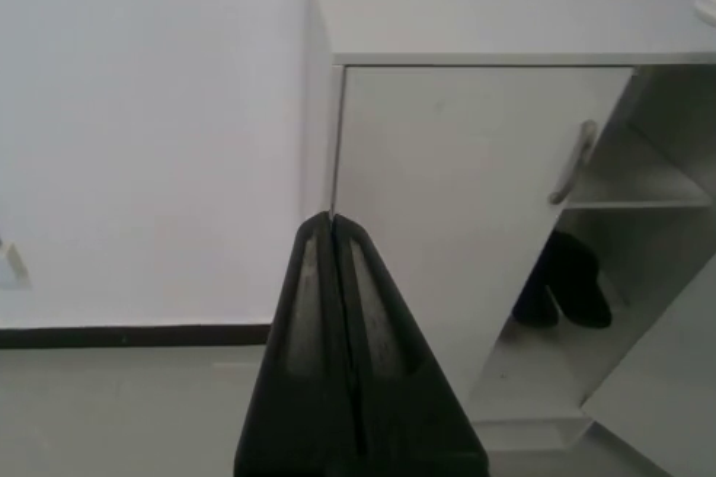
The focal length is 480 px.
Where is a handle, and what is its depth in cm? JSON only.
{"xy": [579, 157], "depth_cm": 40.7}
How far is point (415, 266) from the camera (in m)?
0.489
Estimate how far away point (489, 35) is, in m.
0.354
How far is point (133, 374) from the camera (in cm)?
93.8
